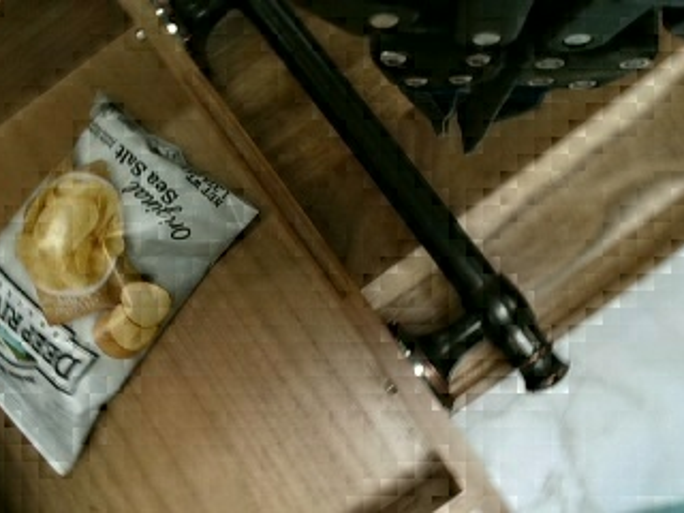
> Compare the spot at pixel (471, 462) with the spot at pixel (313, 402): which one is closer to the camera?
The spot at pixel (471, 462), I think.
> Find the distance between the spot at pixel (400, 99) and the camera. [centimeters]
Approximately 41.5 centimeters.
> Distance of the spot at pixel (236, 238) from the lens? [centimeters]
The camera is 39.5 centimeters from the spot at pixel (236, 238).
